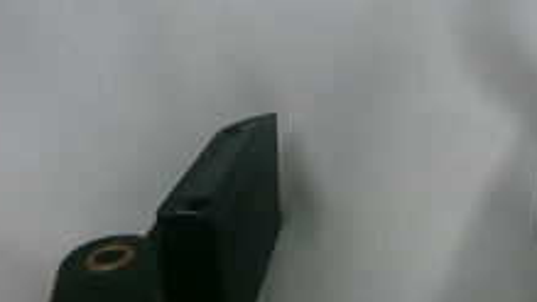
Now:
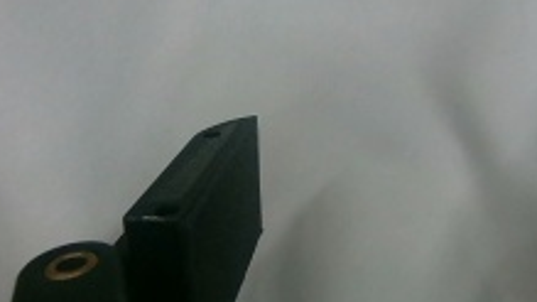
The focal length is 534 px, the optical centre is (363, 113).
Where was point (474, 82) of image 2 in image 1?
out of view
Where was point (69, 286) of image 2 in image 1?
on the gripper
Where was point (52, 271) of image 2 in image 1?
on the gripper
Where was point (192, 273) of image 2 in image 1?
on the gripper
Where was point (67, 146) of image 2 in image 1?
out of view
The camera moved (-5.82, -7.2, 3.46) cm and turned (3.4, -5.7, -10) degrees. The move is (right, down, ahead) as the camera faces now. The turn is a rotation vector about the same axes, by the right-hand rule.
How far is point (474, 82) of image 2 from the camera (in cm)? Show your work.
Same point in image 1: out of view, so can't triangulate
Estimated depth ~ 13.9 cm
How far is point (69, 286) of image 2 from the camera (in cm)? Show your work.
Same point in image 1: it moves with the camera, so can't triangulate
Estimated depth ~ 6.0 cm
